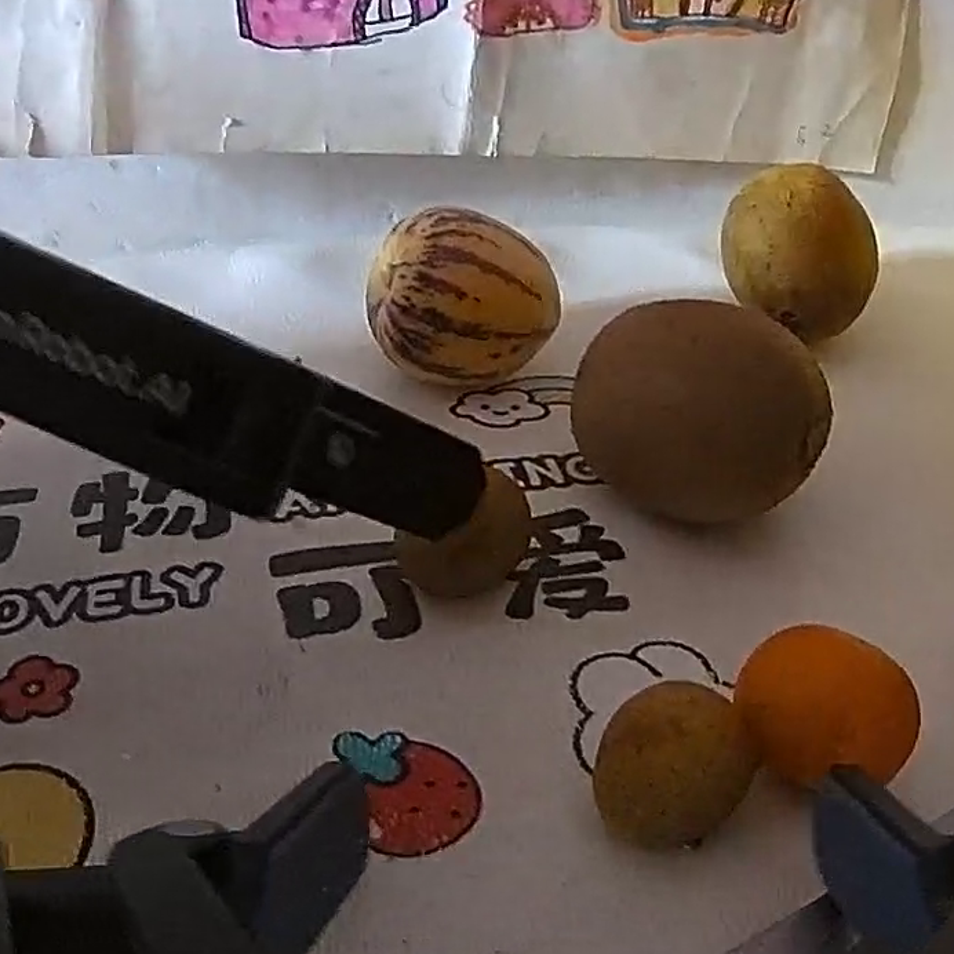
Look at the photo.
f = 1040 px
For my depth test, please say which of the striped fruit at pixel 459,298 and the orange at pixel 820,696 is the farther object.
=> the striped fruit
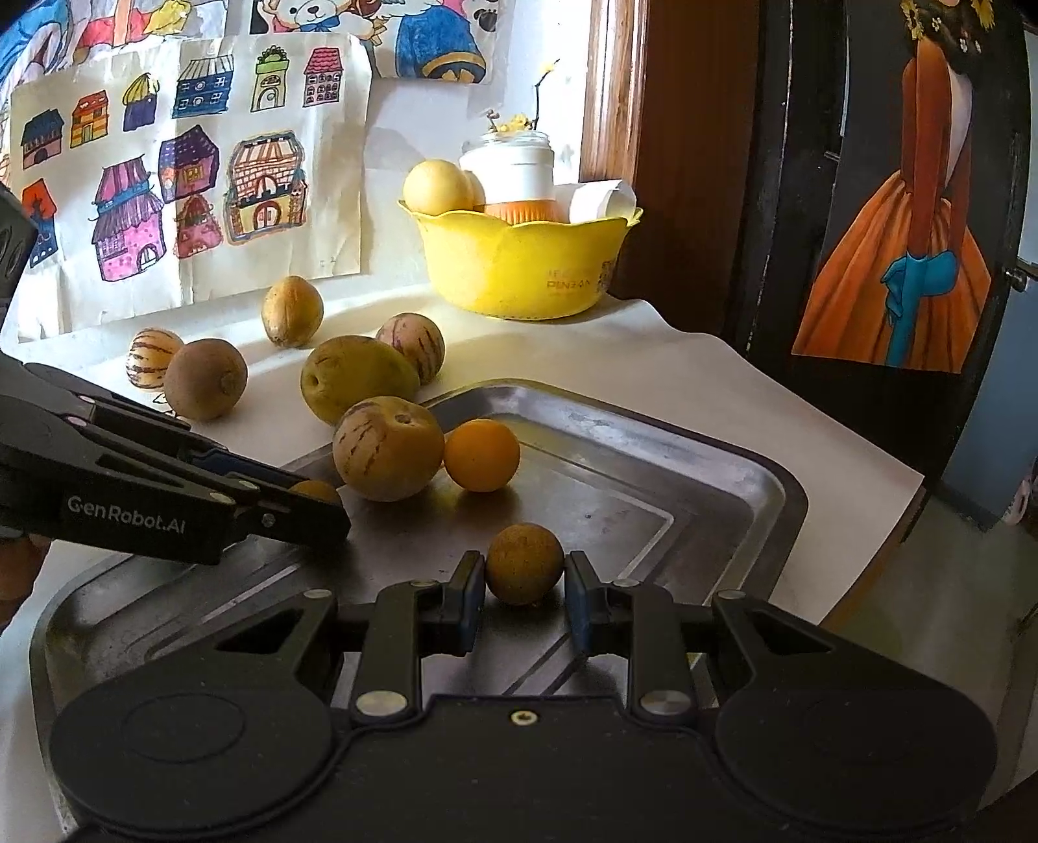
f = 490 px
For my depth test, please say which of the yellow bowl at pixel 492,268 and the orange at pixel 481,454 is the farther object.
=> the yellow bowl
